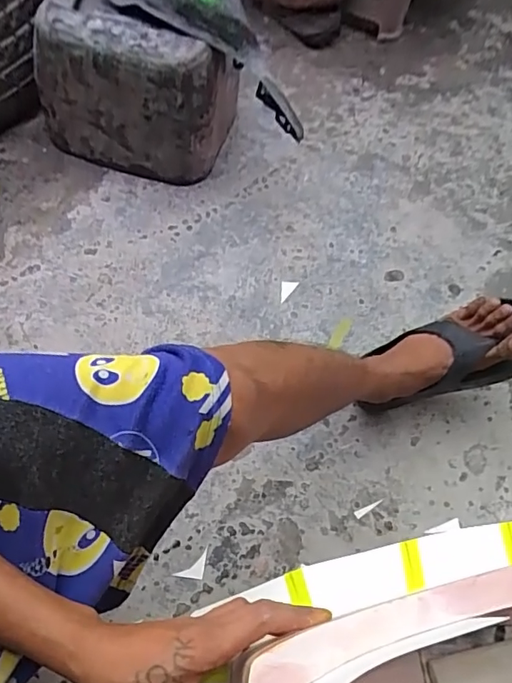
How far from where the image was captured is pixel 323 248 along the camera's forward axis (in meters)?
1.00

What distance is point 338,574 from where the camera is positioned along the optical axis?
0.46m

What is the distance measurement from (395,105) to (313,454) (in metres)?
0.77

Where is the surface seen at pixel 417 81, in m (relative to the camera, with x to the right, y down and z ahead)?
(0.311, -0.491, 1.286)

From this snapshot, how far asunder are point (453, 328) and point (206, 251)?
432mm

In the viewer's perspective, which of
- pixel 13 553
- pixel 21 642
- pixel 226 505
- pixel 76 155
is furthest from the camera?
pixel 76 155

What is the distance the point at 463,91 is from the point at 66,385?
118.2 cm

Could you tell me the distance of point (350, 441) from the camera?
0.80 meters

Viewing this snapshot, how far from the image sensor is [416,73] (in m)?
1.31

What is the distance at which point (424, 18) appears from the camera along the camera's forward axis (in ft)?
4.47

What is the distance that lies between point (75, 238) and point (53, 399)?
0.67 metres

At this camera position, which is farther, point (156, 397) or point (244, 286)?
point (244, 286)

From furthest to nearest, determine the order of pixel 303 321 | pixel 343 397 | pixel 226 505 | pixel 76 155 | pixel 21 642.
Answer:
1. pixel 76 155
2. pixel 303 321
3. pixel 226 505
4. pixel 343 397
5. pixel 21 642

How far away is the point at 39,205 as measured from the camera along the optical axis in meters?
0.96

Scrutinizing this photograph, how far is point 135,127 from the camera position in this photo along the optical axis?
972mm

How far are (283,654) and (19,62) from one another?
1.06 m

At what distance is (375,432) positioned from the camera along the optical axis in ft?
2.69

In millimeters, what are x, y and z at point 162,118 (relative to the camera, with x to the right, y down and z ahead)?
(-163, -339, 957)

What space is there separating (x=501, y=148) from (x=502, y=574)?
1.01 meters

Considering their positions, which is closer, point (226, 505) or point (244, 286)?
point (226, 505)

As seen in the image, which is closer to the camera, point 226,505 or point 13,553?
point 13,553

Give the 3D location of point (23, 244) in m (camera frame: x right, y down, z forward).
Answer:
(-0.403, -0.153, 0.918)

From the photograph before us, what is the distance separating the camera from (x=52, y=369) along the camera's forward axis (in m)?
0.36
